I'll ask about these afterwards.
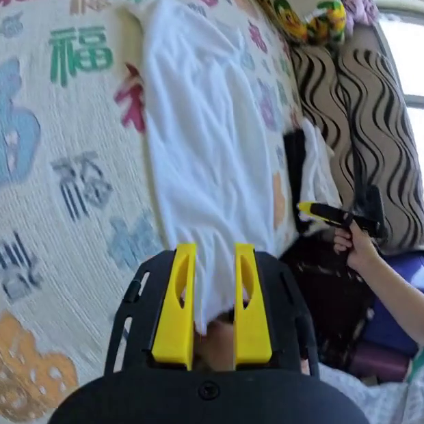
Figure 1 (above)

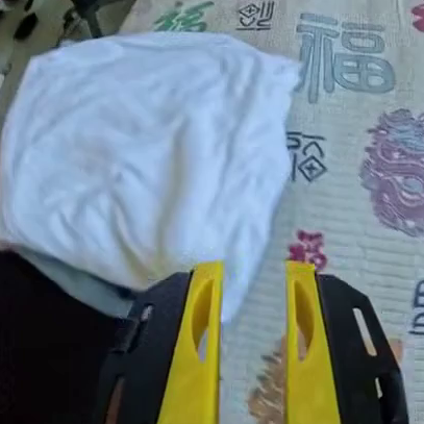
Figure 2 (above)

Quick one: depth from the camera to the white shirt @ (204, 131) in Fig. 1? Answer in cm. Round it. 33 centimeters.
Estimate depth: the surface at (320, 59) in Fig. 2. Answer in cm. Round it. 35 centimeters.
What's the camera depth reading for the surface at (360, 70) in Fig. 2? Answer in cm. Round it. 34 centimeters.
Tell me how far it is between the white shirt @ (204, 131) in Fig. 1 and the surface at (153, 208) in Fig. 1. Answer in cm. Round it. 17 centimeters.
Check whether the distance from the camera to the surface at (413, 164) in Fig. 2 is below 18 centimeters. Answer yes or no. No.
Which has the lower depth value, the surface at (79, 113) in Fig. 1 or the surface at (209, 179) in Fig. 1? The surface at (79, 113) in Fig. 1.
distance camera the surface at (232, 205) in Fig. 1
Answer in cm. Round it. 39 centimeters.
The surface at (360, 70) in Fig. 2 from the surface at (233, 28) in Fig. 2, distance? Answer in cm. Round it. 19 centimeters.
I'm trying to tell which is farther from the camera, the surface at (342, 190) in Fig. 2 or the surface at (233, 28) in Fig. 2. The surface at (233, 28) in Fig. 2.
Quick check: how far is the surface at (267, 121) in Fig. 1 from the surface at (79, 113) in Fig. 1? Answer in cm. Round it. 47 centimeters.
